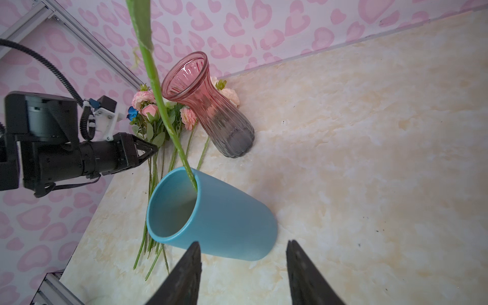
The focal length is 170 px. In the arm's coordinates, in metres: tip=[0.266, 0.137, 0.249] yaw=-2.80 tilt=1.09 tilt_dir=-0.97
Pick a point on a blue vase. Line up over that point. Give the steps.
Blue vase: pixel (211, 219)
Where the gripper would land: (306, 261)
Gap right in the image: about -0.055 m
Gap up in the image: about 0.029 m
Image right, in the arm's axes = (cos(yaw), sin(yaw)) = (cos(-2.80), sin(-2.80)) = (-0.942, -0.335)
Image up, in the arm's axes = (-sin(yaw), cos(yaw)) = (0.335, -0.942)
Move = gap right * image right + gap up * image up = -0.055 * (-0.942, -0.335) + 0.029 * (0.335, -0.942) = (0.062, -0.009) m
New position = tip + move = (0.266, 0.137) + (0.062, -0.009) = (0.328, 0.128) m
Distance to move = sqrt(0.062^2 + (-0.009)^2) = 0.063 m
Lined up already (within 0.02 m)? 0.063 >= 0.02, so no
